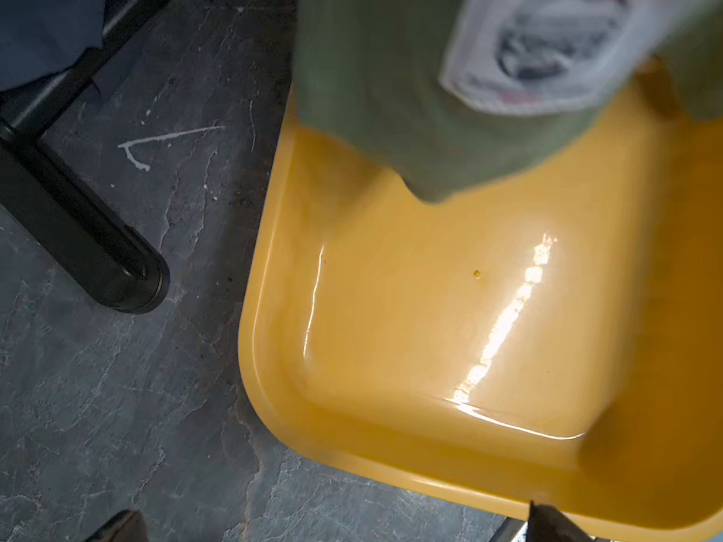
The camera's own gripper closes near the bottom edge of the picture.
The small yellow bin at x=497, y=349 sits 246 mm from the camera.
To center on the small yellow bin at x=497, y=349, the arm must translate right.
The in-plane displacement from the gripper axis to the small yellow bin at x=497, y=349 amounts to 102 mm right and 42 mm down.
